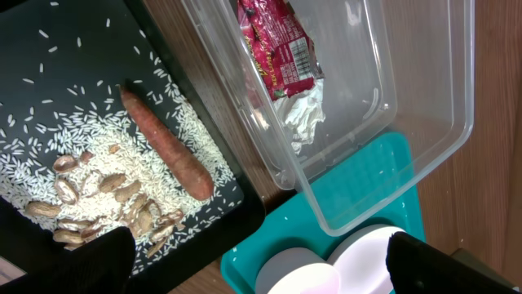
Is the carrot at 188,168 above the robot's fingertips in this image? Yes.
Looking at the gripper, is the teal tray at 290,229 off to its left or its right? My answer: right.
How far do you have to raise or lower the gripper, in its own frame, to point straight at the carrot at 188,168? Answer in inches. The gripper's vertical error to the carrot at 188,168, expressed in its own frame, is 2.1 inches down.
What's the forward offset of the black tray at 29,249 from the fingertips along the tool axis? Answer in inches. 3.7 inches.
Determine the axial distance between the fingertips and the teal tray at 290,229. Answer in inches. Close to 7.9 inches.
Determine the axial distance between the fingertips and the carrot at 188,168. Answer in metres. About 0.140 metres, forward only.
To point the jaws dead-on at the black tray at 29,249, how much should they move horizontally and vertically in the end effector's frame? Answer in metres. It's 0.200 metres to the left and 0.106 metres down.
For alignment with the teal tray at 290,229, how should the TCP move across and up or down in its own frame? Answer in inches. To center the teal tray at 290,229 on the tool axis, the gripper moves 1.5 inches to the right and 7.2 inches down.
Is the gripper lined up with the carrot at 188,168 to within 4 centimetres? no
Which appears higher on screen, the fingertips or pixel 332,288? In the image, the fingertips appear higher than pixel 332,288.
